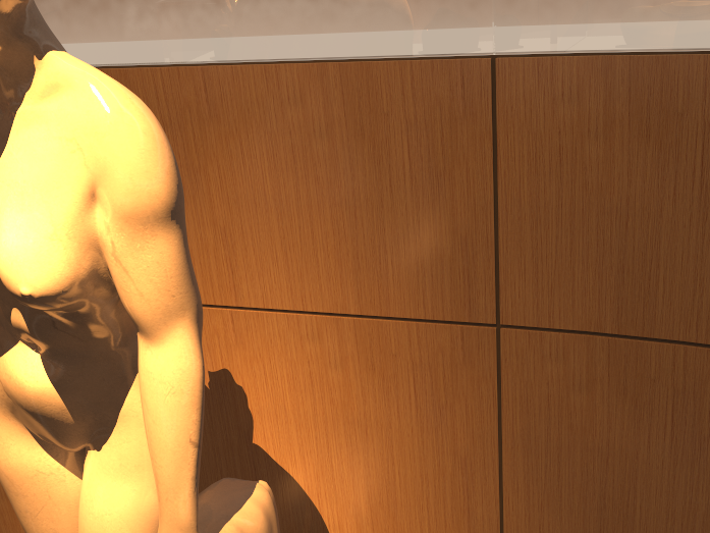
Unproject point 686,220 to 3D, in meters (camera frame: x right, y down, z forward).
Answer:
(0.56, -0.08, 1.55)

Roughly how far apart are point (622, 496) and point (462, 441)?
0.33m

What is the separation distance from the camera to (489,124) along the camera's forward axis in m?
1.60

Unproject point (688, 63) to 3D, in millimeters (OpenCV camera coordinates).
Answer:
(527, -321, 1447)

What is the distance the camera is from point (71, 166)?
3.64 feet

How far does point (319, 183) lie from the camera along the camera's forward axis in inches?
68.7

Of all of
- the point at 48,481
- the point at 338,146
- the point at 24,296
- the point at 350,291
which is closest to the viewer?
the point at 24,296

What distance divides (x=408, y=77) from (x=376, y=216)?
275 millimetres

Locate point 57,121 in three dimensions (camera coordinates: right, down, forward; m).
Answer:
(-0.37, -0.18, 1.11)

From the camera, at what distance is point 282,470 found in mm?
2064

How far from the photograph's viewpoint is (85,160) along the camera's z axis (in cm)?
111

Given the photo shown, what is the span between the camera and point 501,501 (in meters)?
1.92

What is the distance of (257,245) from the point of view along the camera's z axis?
72.5 inches

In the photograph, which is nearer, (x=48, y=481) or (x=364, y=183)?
(x=48, y=481)

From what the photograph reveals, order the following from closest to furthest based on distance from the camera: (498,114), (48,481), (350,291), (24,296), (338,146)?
1. (24,296)
2. (48,481)
3. (498,114)
4. (338,146)
5. (350,291)

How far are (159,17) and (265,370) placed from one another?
30.0 inches

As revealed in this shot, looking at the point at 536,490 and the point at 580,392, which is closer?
the point at 580,392

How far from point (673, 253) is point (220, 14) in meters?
0.92

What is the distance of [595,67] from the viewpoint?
150cm

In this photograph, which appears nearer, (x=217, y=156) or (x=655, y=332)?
(x=655, y=332)

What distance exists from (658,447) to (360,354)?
2.00 ft

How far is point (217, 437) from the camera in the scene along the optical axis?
6.84 feet

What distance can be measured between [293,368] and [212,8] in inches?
29.8
